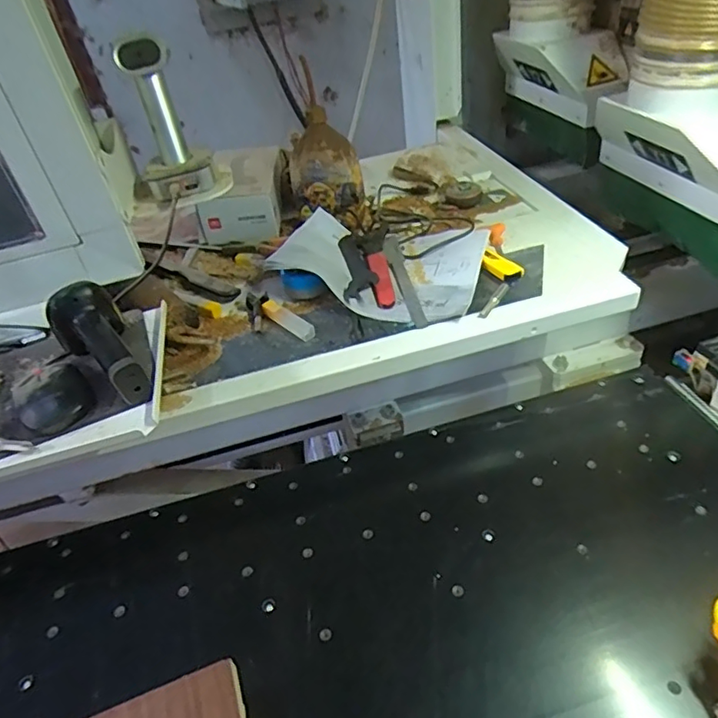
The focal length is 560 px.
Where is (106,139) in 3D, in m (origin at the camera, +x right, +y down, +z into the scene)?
(-0.335, -0.291, 0.745)

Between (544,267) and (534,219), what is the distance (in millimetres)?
142

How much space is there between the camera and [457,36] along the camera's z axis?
1155 millimetres

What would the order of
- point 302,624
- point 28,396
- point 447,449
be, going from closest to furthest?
1. point 28,396
2. point 302,624
3. point 447,449

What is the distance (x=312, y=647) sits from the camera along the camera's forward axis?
1.838 ft

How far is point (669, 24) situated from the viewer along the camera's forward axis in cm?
75.9

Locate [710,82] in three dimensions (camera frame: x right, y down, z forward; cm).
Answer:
(48.1, -37.8, 77.0)

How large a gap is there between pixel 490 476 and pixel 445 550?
118 mm

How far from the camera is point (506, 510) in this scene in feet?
2.153

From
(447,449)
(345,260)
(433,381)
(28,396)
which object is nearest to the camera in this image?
(28,396)

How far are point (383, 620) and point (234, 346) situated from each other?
15.19 inches

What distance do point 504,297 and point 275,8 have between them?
179.7cm

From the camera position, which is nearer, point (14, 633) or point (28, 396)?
point (28, 396)

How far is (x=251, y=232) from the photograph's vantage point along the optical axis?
3.084 feet

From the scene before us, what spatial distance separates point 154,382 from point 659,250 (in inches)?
39.15

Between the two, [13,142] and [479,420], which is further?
[479,420]

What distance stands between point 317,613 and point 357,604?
0.043m

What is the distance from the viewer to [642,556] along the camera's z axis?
1.941 feet

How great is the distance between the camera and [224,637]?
57.7 cm

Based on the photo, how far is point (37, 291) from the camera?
665 millimetres

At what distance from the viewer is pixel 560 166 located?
140.2 centimetres

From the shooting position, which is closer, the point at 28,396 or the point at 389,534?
the point at 28,396

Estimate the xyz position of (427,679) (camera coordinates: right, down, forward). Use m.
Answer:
(0.063, 0.298, 0.523)
